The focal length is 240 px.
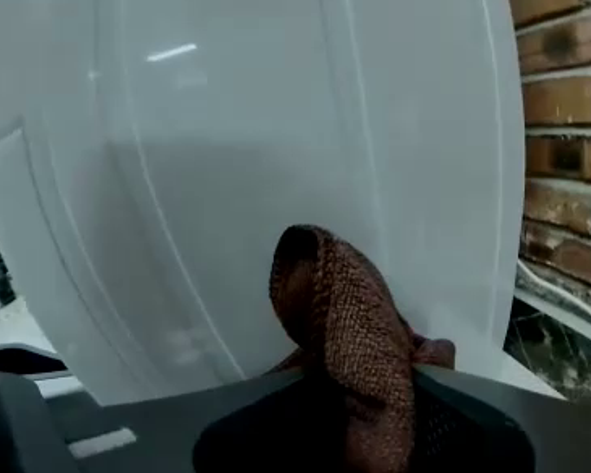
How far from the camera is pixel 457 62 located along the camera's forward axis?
87mm

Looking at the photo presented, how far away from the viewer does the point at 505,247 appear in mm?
121

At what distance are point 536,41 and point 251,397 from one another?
37.4 centimetres

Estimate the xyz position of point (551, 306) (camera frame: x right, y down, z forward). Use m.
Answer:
(0.317, 0.092, 0.194)

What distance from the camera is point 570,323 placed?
161 mm

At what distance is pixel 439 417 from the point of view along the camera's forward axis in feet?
0.179

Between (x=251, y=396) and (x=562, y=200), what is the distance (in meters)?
0.331

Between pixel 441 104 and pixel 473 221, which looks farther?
pixel 473 221

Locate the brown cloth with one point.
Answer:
[345,319]

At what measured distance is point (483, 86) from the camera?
9.0 cm

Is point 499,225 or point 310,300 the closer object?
point 310,300

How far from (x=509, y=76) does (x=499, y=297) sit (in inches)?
5.93

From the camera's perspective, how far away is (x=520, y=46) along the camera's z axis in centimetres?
15.9

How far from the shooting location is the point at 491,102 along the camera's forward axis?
93mm

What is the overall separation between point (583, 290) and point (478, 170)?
0.249 m

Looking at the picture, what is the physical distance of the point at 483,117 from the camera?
9.6 centimetres

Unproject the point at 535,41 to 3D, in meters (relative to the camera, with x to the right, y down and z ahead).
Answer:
(0.237, -0.222, 0.139)

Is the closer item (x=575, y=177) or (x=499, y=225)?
(x=499, y=225)
